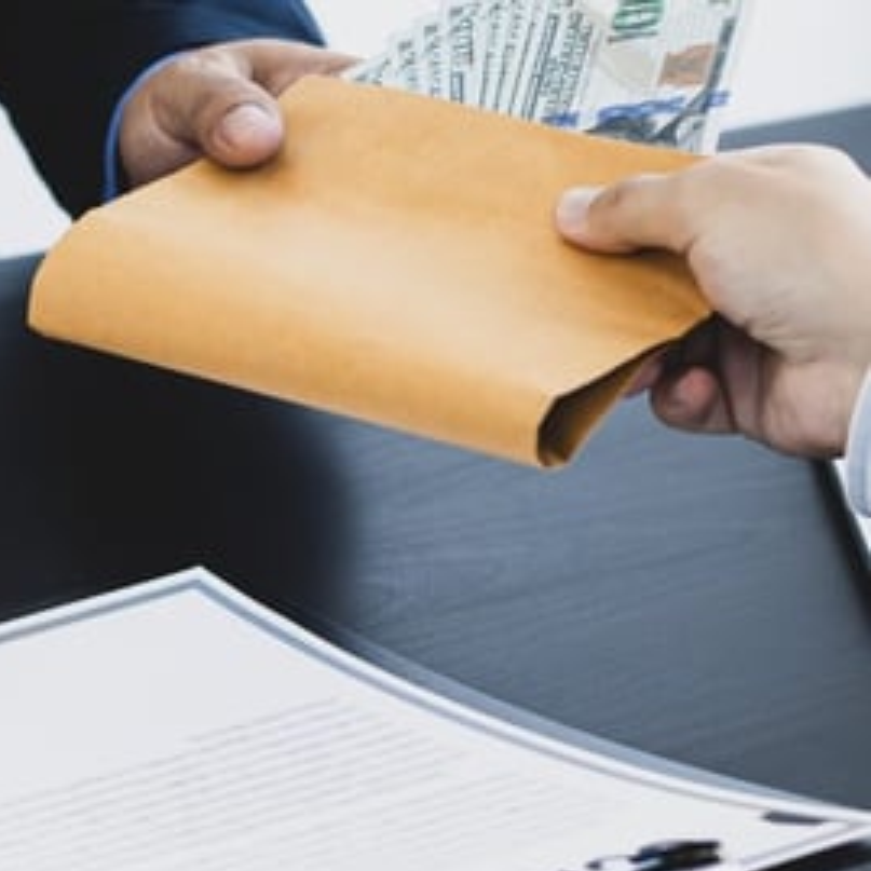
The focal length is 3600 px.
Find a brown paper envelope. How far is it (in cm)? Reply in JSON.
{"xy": [380, 273], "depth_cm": 110.9}
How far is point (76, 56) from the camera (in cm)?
150.1
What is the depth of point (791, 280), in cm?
111.0
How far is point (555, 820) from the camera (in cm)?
99.2
